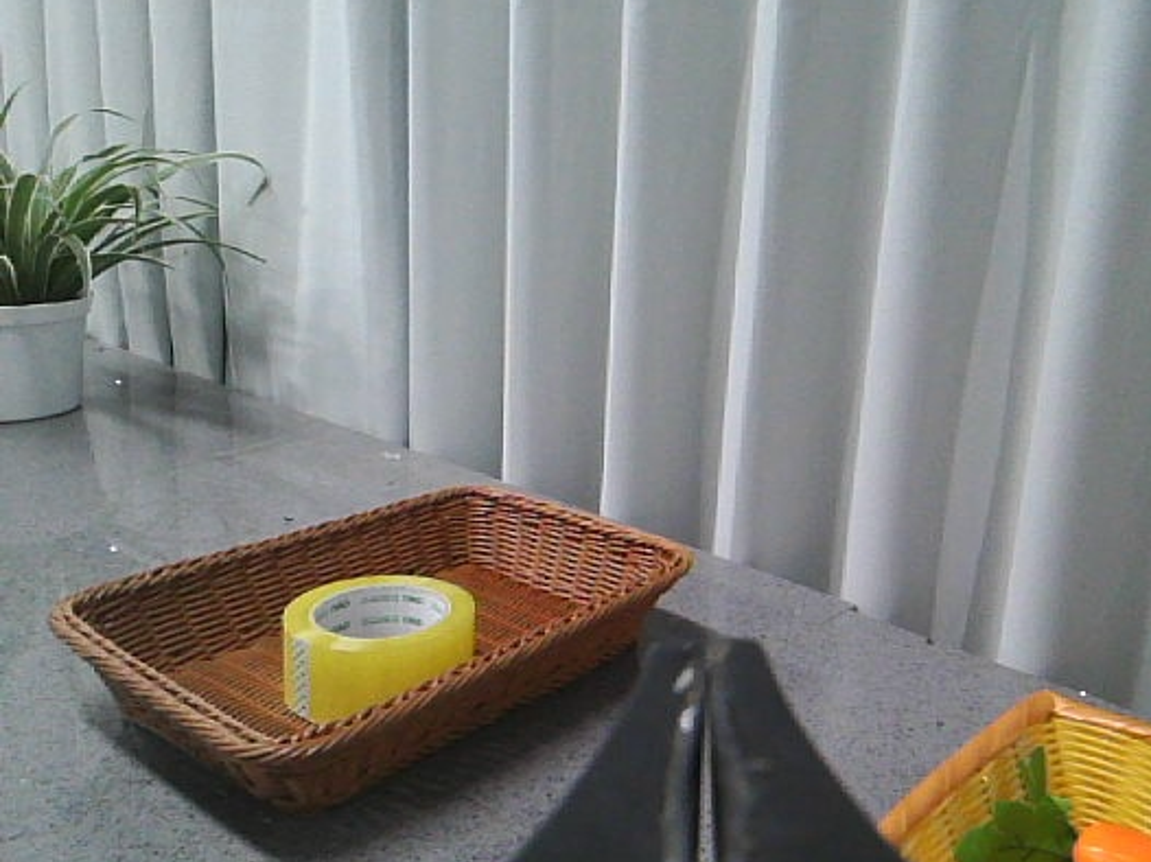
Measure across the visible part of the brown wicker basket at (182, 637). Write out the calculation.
Actual size ≈ 34.1 cm
Opposite edges: (131, 717), (690, 564)
Size in pixels = √((690 − 131)² + (717 − 564)²) = 580 px
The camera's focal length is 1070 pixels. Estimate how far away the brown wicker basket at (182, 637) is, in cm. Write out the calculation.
Distance from the camera = focal length × actual size / size in pixels = 1070 × 34.1 / 580 = 62.9 cm
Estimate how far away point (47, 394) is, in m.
1.185
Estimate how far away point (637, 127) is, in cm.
88.3
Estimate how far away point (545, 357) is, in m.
1.024
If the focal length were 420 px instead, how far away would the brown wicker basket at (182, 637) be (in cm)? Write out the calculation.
Distance from the camera = focal length × actual size / size in pixels = 420 × 34.1 / 580 = 24.7 cm
